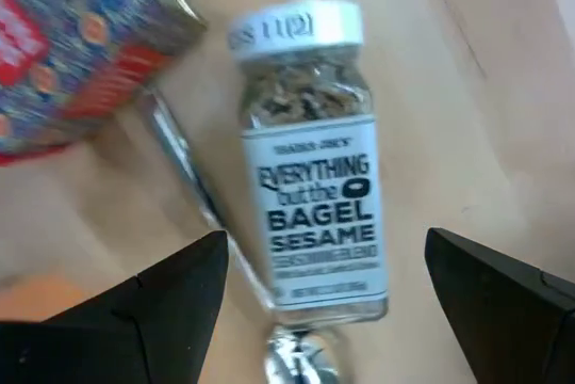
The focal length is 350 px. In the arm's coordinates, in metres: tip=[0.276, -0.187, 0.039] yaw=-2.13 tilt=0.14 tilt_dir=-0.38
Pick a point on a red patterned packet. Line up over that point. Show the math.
Red patterned packet: at (60, 64)
Going straight down, the gripper lands at: (333, 242)
Offset right in the picture ≈ -0.082 m
Offset up in the picture ≈ 0.055 m
Picture right, in the arm's axes = (cos(yaw), sin(yaw)) = (cos(-2.13), sin(-2.13)) = (-0.531, -0.848)
Picture up, in the arm's axes = (-sin(yaw), cos(yaw)) = (0.848, -0.531)
Move = offset right × picture right + offset up × picture up = -0.082 × (-0.531, -0.848) + 0.055 × (0.848, -0.531) = (0.090, 0.040) m
Target = tip + move = (0.276, -0.187) + (0.090, 0.040) = (0.366, -0.147) m
Distance to move = √(0.090² + 0.040²) = 0.098 m
Lined up before the move (within 0.02 m)? 0.098 ≥ 0.02, so no
